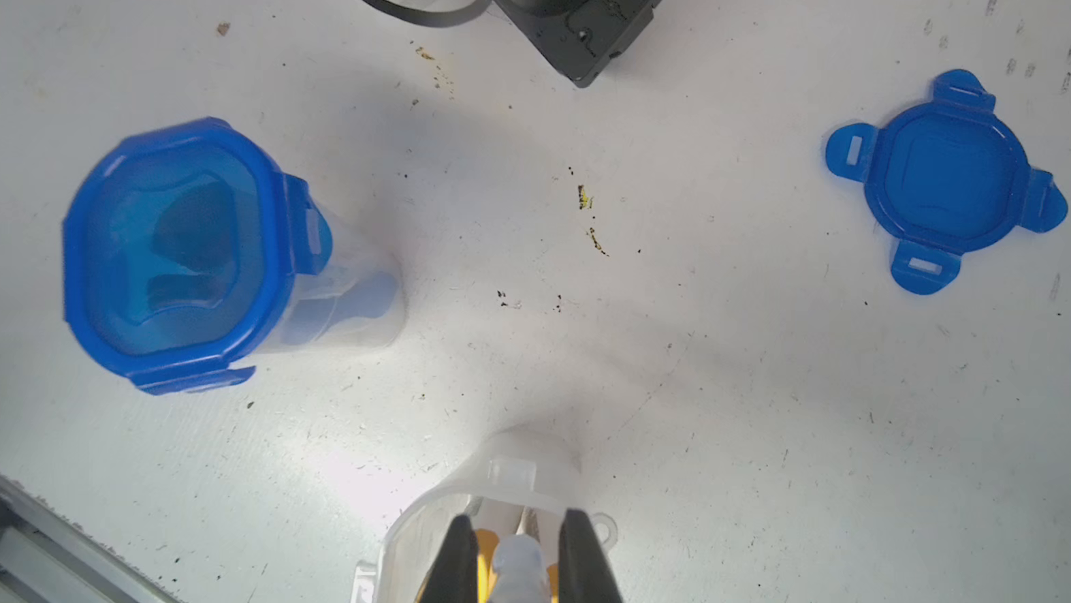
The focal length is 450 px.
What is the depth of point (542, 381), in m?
0.28
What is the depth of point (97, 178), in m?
0.16
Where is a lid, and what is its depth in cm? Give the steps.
Position in the image: (951, 182)
Endpoints: (875, 217), (1016, 139)
Apparent span = √((1016 − 875)² + (217 − 139)²) = 161 px
True span ≈ 9.5 cm
Distance = focal length × true span ÷ apparent span = 450 × 9.5 ÷ 161 = 26.6 cm
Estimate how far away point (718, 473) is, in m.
0.26
